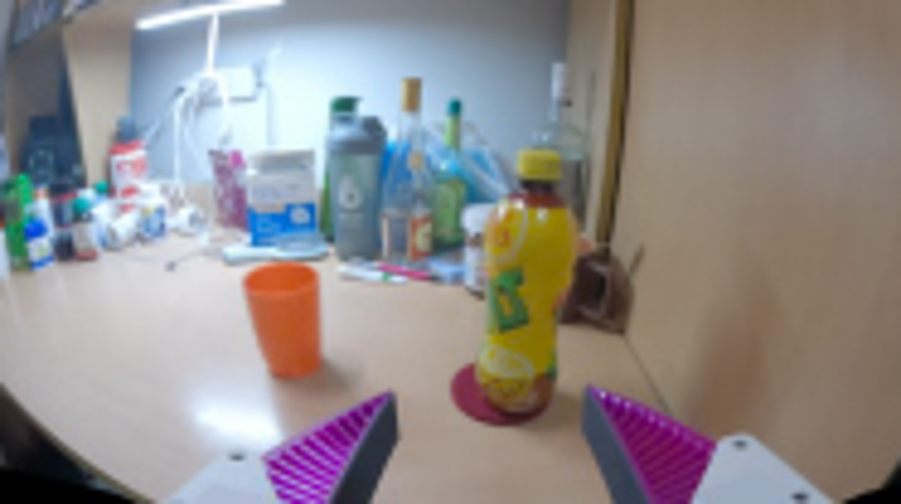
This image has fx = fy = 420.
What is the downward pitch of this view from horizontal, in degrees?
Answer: 21
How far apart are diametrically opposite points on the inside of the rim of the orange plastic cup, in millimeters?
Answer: 66
